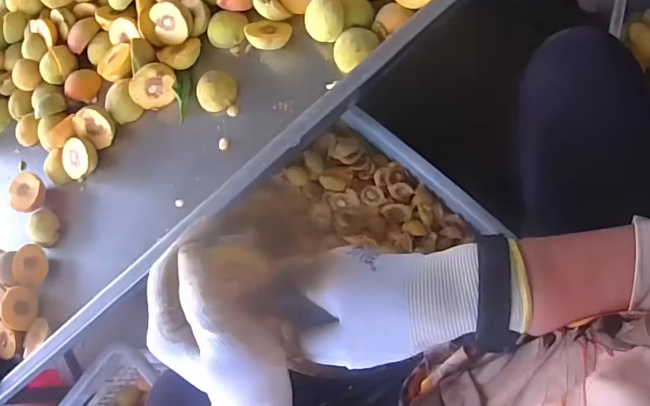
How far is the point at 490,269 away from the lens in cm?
29.6

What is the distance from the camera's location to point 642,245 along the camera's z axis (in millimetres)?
275

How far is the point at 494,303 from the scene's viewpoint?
29.3cm

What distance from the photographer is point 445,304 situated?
11.80 inches

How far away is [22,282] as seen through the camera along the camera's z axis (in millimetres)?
639

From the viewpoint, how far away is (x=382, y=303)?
302mm

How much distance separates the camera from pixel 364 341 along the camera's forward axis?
30.6cm

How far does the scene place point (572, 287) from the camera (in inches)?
11.18

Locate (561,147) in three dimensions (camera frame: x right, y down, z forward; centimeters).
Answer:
(23.8, -5.0, 46.6)

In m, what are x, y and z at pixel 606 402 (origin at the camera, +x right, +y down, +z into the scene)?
(0.136, 0.095, 0.201)

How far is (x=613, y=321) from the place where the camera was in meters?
0.260

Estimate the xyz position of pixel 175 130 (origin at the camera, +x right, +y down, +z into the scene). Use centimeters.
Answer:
(-20.0, -9.6, 65.6)
